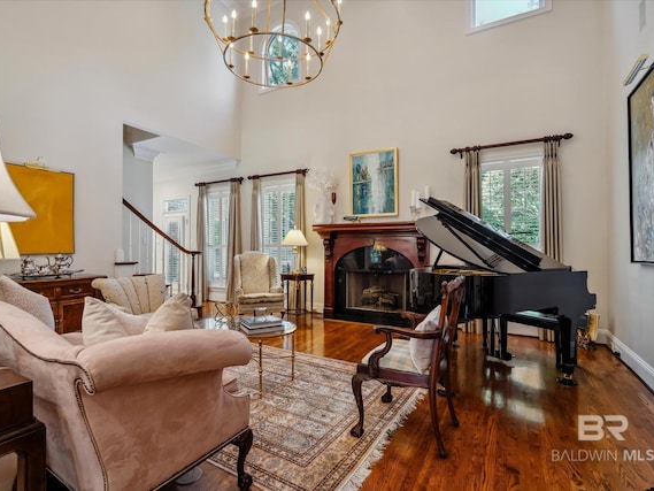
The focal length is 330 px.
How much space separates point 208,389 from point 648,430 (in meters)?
2.78

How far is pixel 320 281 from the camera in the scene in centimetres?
602

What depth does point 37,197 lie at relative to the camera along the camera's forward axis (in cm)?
369

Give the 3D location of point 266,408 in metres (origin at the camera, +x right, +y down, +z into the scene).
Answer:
(-0.46, 1.22, 2.45)

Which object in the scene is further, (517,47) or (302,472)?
(517,47)

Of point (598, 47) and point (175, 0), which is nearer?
point (598, 47)

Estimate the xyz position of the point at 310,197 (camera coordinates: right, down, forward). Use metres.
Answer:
(-0.30, -0.89, 6.09)

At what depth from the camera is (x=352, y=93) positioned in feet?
18.9

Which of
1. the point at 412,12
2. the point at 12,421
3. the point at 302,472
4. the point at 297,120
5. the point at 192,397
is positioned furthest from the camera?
the point at 297,120

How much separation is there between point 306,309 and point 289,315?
0.37 meters

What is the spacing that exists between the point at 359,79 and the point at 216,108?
2704mm

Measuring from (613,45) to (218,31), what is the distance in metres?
6.38

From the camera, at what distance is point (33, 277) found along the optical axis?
3.40 meters

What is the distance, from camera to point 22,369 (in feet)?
3.77

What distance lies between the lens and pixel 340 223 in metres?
5.61

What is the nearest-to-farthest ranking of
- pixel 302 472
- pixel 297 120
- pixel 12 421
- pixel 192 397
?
pixel 12 421 < pixel 192 397 < pixel 302 472 < pixel 297 120

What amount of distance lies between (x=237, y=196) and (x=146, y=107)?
2.30 m

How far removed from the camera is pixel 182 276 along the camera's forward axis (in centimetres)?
608

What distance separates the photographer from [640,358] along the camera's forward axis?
3.06 metres

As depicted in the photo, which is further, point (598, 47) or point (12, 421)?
point (598, 47)

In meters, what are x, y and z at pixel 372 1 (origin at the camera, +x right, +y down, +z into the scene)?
(0.78, -4.14, 5.61)

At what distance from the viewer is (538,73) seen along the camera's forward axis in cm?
446

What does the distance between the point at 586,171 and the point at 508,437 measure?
3678 mm
